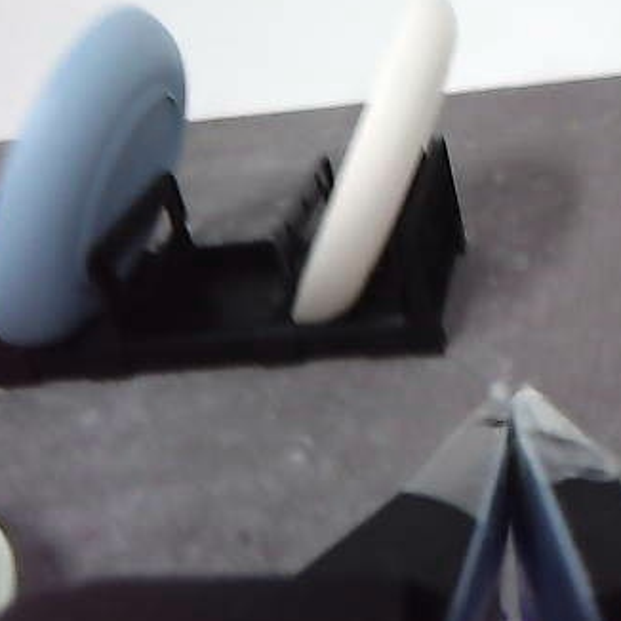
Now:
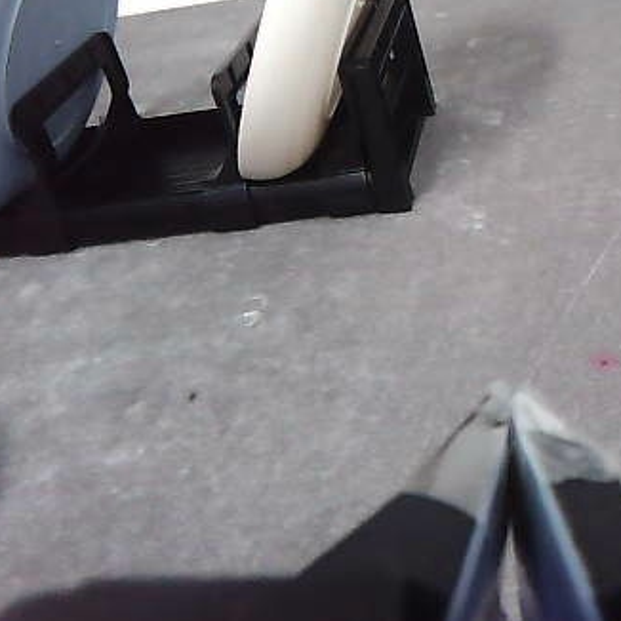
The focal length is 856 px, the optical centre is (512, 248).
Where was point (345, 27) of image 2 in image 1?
[399, 197]
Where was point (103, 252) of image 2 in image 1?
[159, 381]
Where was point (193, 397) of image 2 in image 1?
[246, 540]
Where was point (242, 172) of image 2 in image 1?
[296, 318]
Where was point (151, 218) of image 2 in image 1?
[205, 351]
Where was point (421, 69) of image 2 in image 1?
[454, 211]
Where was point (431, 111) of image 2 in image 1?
[461, 249]
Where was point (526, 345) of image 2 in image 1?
hidden
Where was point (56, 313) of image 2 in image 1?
[117, 443]
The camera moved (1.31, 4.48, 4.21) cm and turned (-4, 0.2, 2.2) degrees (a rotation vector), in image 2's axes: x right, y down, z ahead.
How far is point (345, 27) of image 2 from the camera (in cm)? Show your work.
In image 1: (399, 197)
Lens distortion: small
Corrected for the turn = (399, 197) rotated by (4, -0.2, -2.2) degrees = (392, 141)
Disparity in y = 141 - 27 = 114 px
Pixels from centre = 141 - 248 = -107 px
Depth = (focal length × move down - pixels from centre × move ahead) / disparity = (856 × 4.48 - (-107) × 4.21) / 114 = (3834.88 - (-450.47)) / 114 = 4285.35 / 114 = 37.6 cm
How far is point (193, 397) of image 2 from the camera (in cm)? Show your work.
In image 1: (246, 540)
Lens distortion: small
Corrected for the turn = (246, 540) rotated by (4, -0.2, -2.2) degrees = (258, 485)
Disparity in y = 485 - 397 = 88 px
Pixels from centre = 485 - 248 = 237 px
Depth = (focal length × move down - pixels from centre × move ahead) / disparity = (856 × 4.48 - 237 × 4.21) / 88 = (3834.88 - 997.77) / 88 = 2837.11 / 88 = 32.2 cm
